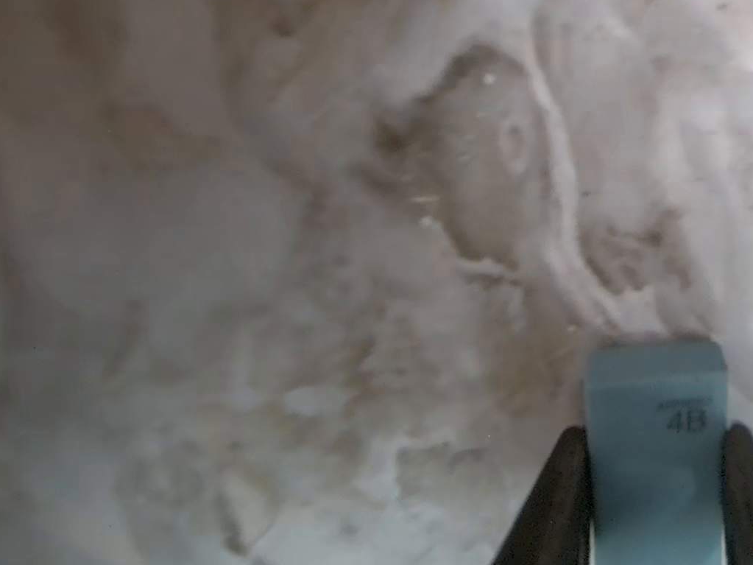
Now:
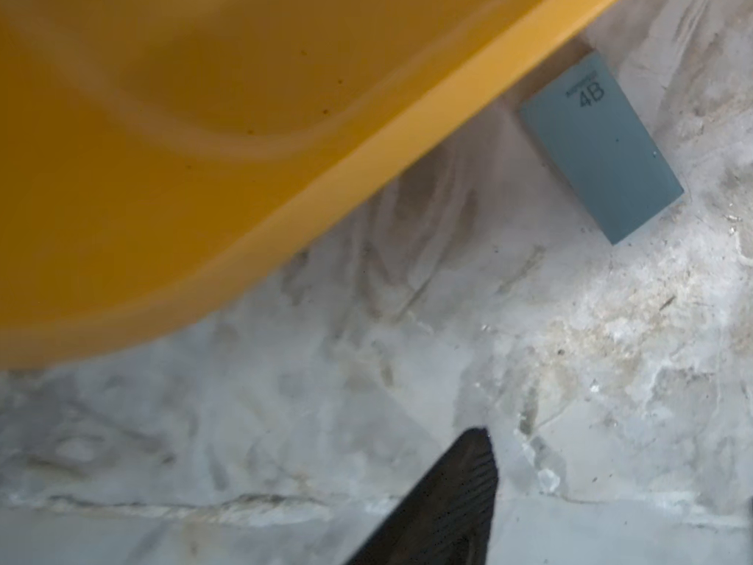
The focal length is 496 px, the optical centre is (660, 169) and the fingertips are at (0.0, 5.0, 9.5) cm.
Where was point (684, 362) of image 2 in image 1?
[430, 436]
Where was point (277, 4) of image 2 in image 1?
out of view
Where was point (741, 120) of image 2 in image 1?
[366, 24]
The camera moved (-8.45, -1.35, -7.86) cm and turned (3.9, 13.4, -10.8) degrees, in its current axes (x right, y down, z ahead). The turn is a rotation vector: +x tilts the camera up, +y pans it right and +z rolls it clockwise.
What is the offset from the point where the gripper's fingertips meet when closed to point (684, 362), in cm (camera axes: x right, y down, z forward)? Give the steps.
Match in image 1: (430, 436)
Lens distortion: small
Corrected for the turn = (430, 436) rotated by (-3.9, -13.4, 10.8) degrees = (191, 462)
Parallax in x = 191 - 684 = -493 px
Pixels from centre = 191 - 660 = -469 px
Depth = (focal length × move right - pixels from centre × move ahead) / parallax = (496 × (-8.45) - (-469) × (-7.86)) / (-493) = (-4191.2 - 3686.34) / (-493) = -7877.54 / (-493) = 16.0 cm
Right of the camera ≈ 0.8 cm
Down from the camera ≈ 5.8 cm
Offset = (right, down, depth) - fingertips = (0.8, 5.8, 16.0) - (0.0, 5.0, 9.5) = (0.8, 0.8, 6.5) cm
Would the fingertips close on that exact spot? no
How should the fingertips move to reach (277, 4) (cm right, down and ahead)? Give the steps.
Match in image 1: out of view, so can't triangulate
Depth ≈ 11.5 cm
Right of the camera ≈ -8.9 cm
Down from the camera ≈ -3.6 cm
Offset = (right, down, depth) - fingertips = (-8.9, -3.6, 11.5) - (0.0, 5.0, 9.5) = (-8.9, -8.6, 2.0) cm
Would the fingertips close on that exact spot? no
